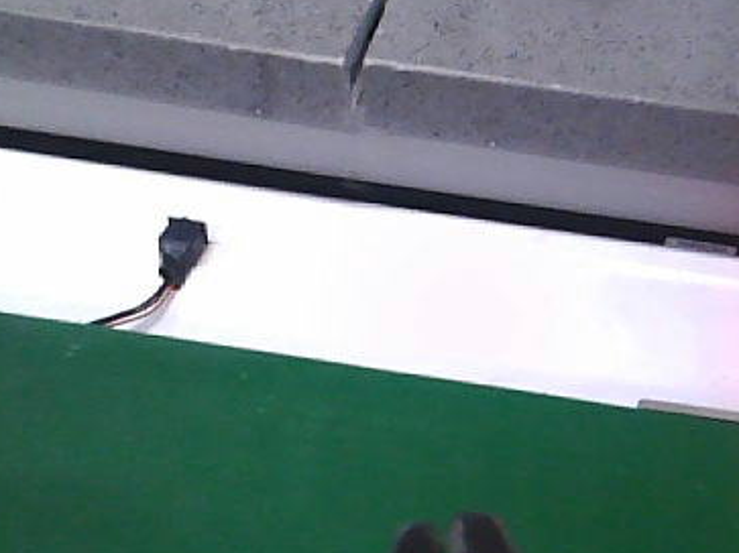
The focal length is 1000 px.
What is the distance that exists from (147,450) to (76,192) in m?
0.26

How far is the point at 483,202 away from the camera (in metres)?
0.58

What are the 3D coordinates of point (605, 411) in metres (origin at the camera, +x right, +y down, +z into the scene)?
(0.090, 0.052, 0.376)

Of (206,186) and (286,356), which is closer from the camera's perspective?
(286,356)

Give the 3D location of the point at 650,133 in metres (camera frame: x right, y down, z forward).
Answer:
(0.138, -0.071, 0.489)

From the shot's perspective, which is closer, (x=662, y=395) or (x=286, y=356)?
(x=286, y=356)

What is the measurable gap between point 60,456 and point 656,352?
0.28 m

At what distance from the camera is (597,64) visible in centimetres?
50.2

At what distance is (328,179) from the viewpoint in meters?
0.58

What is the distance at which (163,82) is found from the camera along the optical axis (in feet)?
1.76

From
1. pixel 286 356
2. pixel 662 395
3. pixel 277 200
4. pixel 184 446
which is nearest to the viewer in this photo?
pixel 184 446

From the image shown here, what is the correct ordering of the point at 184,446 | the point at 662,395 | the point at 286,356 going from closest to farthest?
the point at 184,446, the point at 286,356, the point at 662,395

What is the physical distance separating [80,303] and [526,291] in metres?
0.23

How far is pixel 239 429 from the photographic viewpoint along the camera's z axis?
372 millimetres

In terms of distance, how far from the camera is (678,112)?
1.570 ft

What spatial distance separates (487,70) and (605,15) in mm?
86

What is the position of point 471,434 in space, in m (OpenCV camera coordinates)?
(0.038, 0.059, 0.370)

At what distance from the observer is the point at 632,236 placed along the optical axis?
55.7cm

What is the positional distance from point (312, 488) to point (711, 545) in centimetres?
14.0

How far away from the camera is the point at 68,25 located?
0.53 metres

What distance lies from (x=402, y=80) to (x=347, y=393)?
187mm

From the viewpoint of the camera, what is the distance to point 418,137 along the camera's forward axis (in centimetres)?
52.5
